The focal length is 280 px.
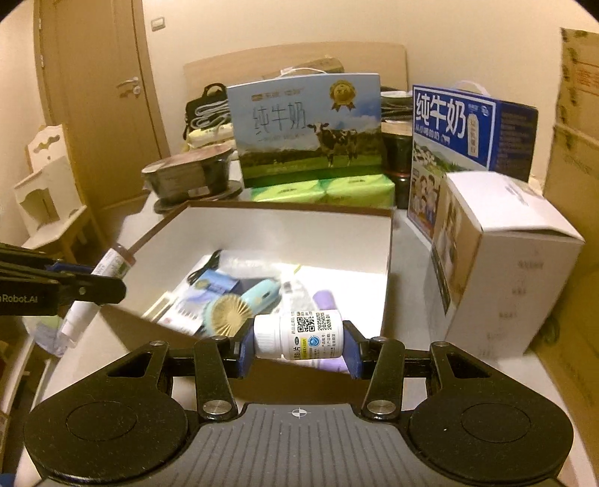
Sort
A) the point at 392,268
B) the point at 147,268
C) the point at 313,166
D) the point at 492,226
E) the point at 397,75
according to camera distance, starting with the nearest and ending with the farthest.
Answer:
1. the point at 492,226
2. the point at 147,268
3. the point at 392,268
4. the point at 313,166
5. the point at 397,75

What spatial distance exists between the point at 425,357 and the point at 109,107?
1997mm

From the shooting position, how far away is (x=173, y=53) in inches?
46.75

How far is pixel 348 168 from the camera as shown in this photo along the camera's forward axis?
51.2 cm

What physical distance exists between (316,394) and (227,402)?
172 millimetres

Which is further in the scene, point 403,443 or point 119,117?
point 119,117

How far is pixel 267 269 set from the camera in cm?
46.5

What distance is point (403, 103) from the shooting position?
1115 mm

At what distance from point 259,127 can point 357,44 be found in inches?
54.28

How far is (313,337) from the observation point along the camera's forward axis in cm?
12.4

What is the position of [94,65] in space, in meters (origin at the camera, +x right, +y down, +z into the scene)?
(-1.286, -1.231, 1.086)

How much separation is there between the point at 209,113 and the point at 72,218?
910 millimetres

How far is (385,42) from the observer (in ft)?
4.150

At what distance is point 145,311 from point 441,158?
1.728ft

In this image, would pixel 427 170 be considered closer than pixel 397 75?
Yes

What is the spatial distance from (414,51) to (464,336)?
172.0cm

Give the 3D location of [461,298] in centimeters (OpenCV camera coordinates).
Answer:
(15.5, 3.7, 23.0)

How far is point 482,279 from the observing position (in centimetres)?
21.2

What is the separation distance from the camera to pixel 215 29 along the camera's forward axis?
113.8cm

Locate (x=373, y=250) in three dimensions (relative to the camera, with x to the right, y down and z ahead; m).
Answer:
(0.110, -0.014, 0.396)

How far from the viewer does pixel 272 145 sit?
478mm

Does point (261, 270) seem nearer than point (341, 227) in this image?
No

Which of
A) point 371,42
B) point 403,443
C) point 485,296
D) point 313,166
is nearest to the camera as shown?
point 403,443
